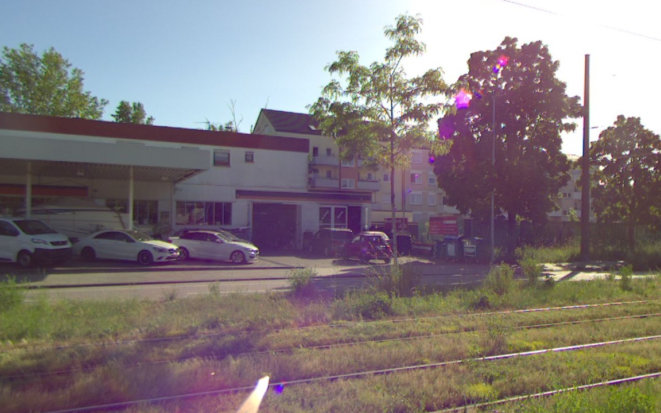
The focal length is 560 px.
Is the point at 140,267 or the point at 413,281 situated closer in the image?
the point at 413,281

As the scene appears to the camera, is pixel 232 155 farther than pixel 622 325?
Yes

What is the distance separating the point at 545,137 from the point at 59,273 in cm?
2512

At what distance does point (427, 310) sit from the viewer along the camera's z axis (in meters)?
10.6

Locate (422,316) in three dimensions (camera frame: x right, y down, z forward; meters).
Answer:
(1.59, 1.82, 9.59)

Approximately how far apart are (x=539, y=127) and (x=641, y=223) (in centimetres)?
1676

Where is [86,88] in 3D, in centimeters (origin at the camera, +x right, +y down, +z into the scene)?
(-2623, -1235, 6457)

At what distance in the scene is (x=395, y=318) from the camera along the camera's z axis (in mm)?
9465

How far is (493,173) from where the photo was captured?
104 feet

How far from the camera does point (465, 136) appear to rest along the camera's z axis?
30.9 metres

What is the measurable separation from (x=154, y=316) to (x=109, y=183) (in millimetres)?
27414

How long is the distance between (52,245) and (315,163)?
5120 centimetres

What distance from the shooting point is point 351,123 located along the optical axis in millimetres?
12439

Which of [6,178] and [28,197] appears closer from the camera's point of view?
[28,197]

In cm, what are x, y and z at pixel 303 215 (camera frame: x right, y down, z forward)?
(-177, 62, 3954)

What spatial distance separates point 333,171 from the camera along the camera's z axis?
7384 cm

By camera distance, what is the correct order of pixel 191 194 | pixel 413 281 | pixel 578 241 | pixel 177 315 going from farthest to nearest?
pixel 191 194
pixel 578 241
pixel 413 281
pixel 177 315

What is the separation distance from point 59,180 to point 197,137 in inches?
317

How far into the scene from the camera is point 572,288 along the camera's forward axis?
12938mm

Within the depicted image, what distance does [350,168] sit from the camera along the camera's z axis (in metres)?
73.8

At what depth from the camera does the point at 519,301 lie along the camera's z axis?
1153 centimetres

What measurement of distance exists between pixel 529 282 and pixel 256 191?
86.4 feet

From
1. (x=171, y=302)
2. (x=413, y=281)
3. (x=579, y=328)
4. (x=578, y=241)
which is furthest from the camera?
(x=578, y=241)
